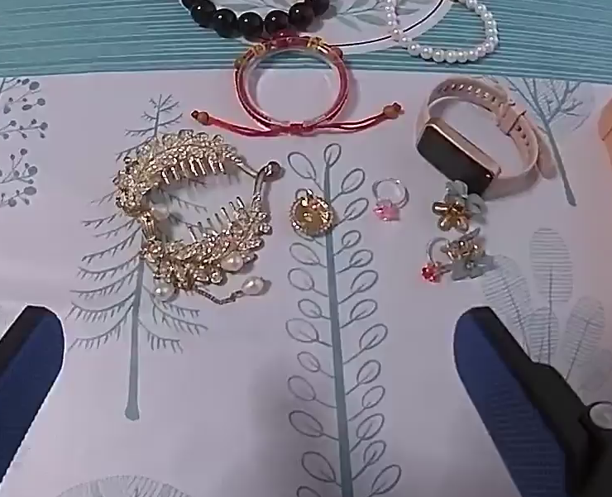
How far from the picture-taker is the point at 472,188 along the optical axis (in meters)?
0.23

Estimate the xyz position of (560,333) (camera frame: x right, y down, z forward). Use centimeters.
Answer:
(11.9, 4.4, 21.5)

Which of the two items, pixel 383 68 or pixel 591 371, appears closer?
pixel 591 371

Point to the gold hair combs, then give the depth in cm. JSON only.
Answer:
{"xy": [191, 212], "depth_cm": 22.9}

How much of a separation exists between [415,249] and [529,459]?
0.15 m

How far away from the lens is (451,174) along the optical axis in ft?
0.78

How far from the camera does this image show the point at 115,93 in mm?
252

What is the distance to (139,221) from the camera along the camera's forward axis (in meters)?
0.22

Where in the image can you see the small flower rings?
(456,207)

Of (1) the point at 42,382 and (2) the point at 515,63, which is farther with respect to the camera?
(2) the point at 515,63

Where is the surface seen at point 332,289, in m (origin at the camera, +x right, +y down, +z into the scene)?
(0.011, 0.018, 0.219)

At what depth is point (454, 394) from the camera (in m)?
0.20

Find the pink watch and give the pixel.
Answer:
(476, 134)

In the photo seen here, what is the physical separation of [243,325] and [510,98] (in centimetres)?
19.2

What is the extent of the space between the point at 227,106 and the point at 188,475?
17.8 cm

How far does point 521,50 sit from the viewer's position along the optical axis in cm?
28.0

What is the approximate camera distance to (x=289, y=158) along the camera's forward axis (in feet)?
0.79

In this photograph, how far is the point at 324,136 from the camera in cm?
24.7

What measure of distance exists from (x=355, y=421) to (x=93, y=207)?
0.15 metres

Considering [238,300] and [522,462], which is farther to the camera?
[238,300]

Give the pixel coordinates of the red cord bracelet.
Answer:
(294,88)
